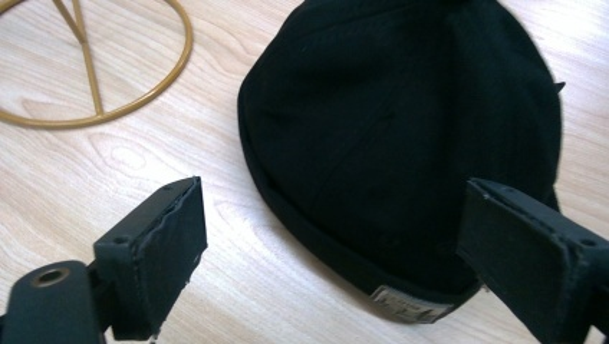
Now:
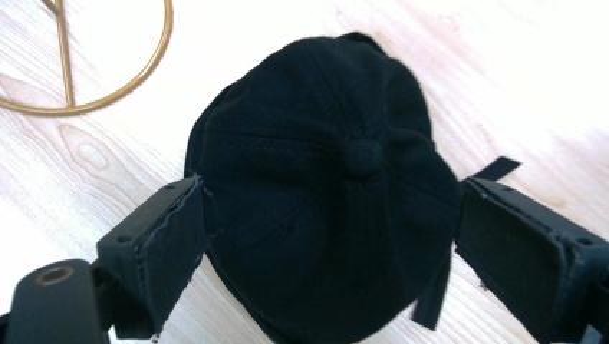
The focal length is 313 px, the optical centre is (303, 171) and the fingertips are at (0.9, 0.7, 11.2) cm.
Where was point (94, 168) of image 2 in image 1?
[130, 169]
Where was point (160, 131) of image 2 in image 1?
[197, 122]
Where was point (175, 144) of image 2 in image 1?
[216, 130]
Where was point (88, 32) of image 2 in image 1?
[113, 53]
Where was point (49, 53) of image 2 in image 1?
[76, 76]
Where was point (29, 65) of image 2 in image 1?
[55, 88]
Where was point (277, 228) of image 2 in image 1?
[375, 122]
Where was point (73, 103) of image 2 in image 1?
[103, 112]
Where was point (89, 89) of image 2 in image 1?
[118, 98]
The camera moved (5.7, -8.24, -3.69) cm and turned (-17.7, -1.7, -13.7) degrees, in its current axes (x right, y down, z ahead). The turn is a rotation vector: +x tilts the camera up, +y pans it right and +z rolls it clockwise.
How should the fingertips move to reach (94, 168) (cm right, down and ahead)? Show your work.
Match in image 1: (130, 169)
Lens distortion: small
Without the rotation = (130, 169) rotated by (17.7, 1.7, 13.7) degrees = (148, 27)
Disparity in y = 27 - 168 = -141 px
Pixels from centre = 27 - 171 = -144 px
Depth = (focal length * move down - pixels from centre * move ahead) / disparity = (313 * (-8.24) - (-144) * (-3.69)) / (-141) = (-2579.12 - 531.36) / (-141) = -3110.48 / (-141) = 22.1 cm
Right of the camera: about -15.0 cm
Down from the camera: about -0.2 cm
From the fingertips = (right, down, depth) - fingertips = (-15.0, -0.2, 22.1) - (0.9, 0.7, 11.2) = (-15.9, -0.9, 10.9) cm
Between the fingers? no
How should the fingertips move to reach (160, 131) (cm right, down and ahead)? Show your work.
Match in image 1: (197, 122)
Lens distortion: small
Without the rotation = (197, 122) rotated by (17.7, 1.7, 13.7) degrees = (224, -10)
Disparity in y = -10 - 131 = -141 px
Pixels from centre = -10 - 171 = -181 px
Depth = (focal length * move down - pixels from centre * move ahead) / disparity = (313 * (-8.24) - (-181) * (-3.69)) / (-141) = (-2579.12 - 667.89) / (-141) = -3247.01 / (-141) = 23.0 cm
Right of the camera = (x - centre x) * depth / focal length = (160 - 303) * 23.0 / 313 = -10.5 cm
Down from the camera = (y - centre y) * depth / focal length = (131 - 171) * 23.0 / 313 = -2.9 cm
From the fingertips = (right, down, depth) - fingertips = (-10.5, -2.9, 23.0) - (0.9, 0.7, 11.2) = (-11.4, -3.6, 11.8) cm
Between the fingers? no
